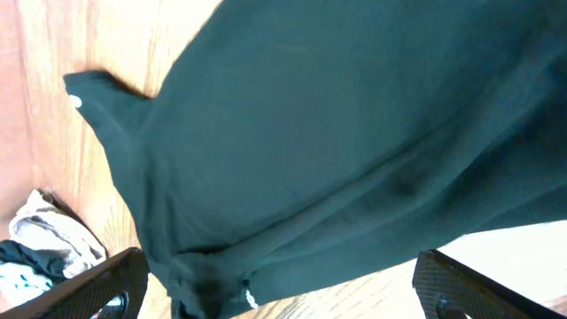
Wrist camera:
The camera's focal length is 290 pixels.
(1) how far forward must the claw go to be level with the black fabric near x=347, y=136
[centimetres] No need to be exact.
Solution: 14 centimetres.
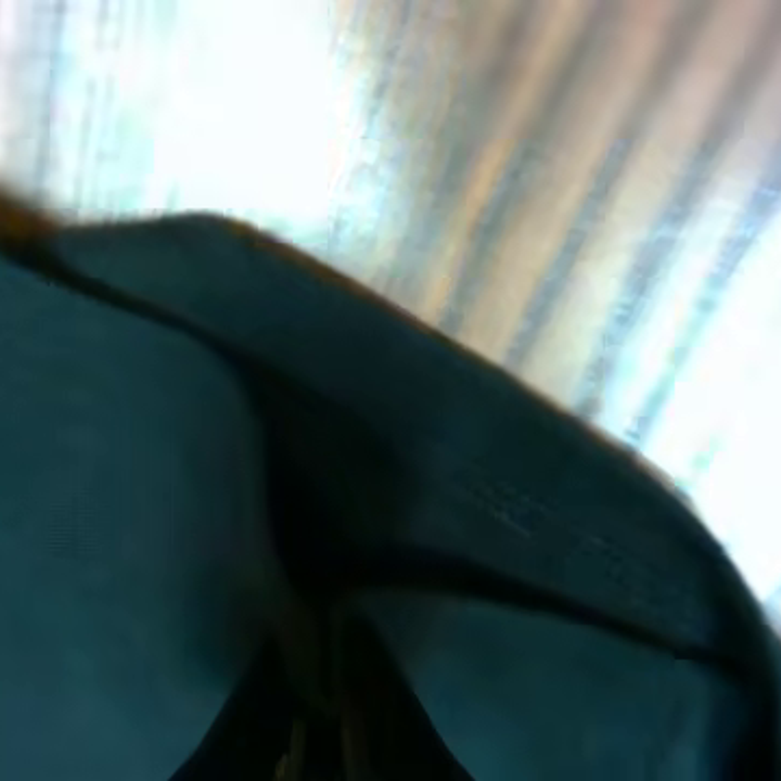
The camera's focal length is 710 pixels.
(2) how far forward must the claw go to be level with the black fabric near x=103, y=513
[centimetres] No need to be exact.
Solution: 3 centimetres.
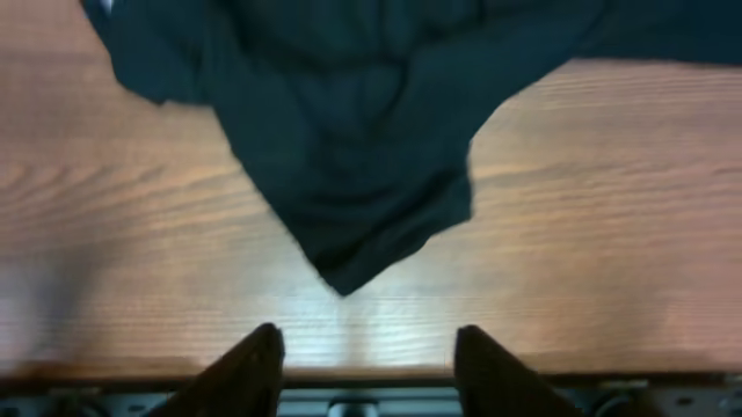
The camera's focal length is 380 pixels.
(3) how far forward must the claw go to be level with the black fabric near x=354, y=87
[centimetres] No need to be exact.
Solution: 25 centimetres.
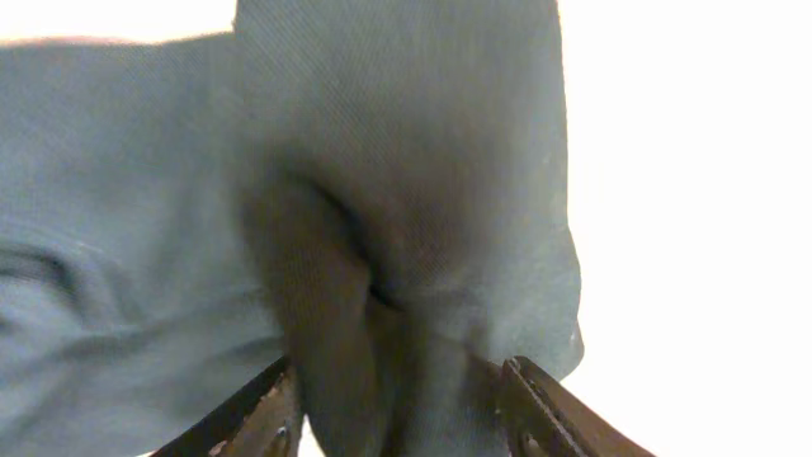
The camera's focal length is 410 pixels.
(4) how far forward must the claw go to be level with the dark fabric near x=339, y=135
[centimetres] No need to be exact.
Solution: 4 centimetres.
